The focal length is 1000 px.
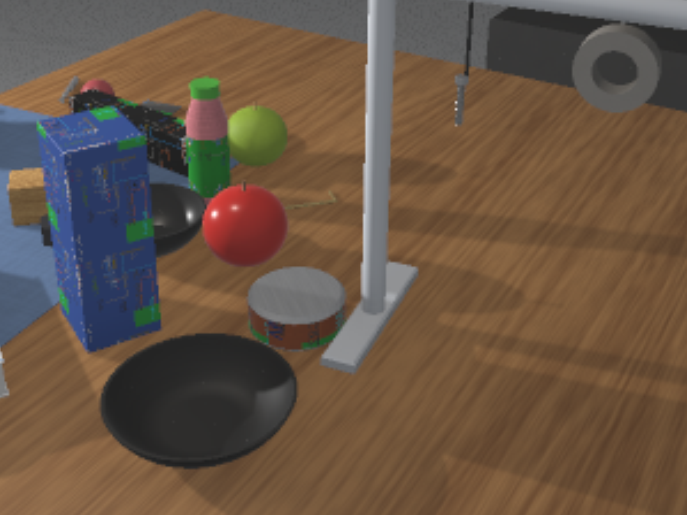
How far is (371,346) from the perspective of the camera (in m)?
0.853

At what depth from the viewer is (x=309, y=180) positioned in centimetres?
111.9

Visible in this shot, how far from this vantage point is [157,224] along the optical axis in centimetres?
102.1

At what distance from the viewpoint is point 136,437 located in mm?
749

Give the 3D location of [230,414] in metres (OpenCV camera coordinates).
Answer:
(-0.086, 0.119, 0.780)

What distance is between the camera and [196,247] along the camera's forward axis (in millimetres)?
995

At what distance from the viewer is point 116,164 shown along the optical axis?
2.553ft

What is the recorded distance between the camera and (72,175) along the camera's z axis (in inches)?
30.04

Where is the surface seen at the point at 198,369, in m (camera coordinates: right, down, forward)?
(-0.116, 0.088, 0.812)

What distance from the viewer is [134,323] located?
2.818 feet

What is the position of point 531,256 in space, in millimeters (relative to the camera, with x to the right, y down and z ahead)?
(186, -2, 987)

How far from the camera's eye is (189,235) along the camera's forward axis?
0.955m
